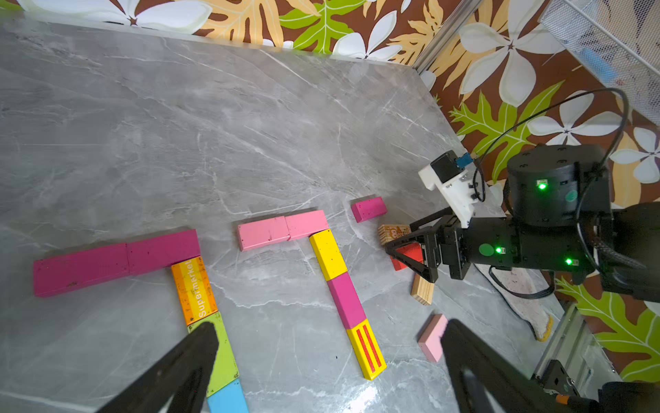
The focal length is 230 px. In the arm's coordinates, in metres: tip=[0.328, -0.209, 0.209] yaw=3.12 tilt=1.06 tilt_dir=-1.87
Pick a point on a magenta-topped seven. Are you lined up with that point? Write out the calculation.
Magenta-topped seven: at (163, 252)
Where the gripper would land if lowered straight down: (248, 343)
Error right in the picture ≈ -0.099 m
Error up in the picture ≈ 0.074 m
Picture right, in the arm's axes = (cos(yaw), sin(yaw)) = (cos(3.12), sin(3.12)) = (-1.000, 0.022)
Picture up, in the arm's axes = (-sin(yaw), cos(yaw)) = (-0.022, -1.000)
Move = error right · picture right + error up · picture up = -0.099 · (-1.000, 0.022) + 0.074 · (-0.022, -1.000) = (0.097, -0.076) m
New position = tip + move = (0.328, -0.209) + (0.097, -0.076) = (0.425, -0.285) m
Length of the move = √(0.097² + (-0.076)²) = 0.123 m
Lined up (within 0.02 m)? 0.123 ≥ 0.02, so no
